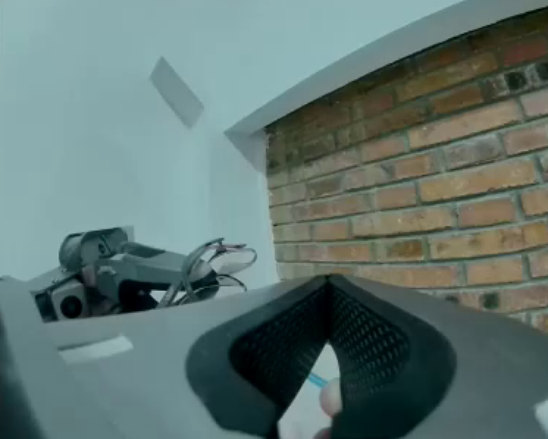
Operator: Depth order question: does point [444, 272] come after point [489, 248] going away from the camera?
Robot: yep
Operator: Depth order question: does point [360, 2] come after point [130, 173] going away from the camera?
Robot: nope
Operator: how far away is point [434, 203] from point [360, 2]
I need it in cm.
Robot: 44.5
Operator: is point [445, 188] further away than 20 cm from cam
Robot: yep
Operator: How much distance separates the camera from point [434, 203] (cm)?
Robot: 36.7
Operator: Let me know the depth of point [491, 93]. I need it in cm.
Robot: 24.4
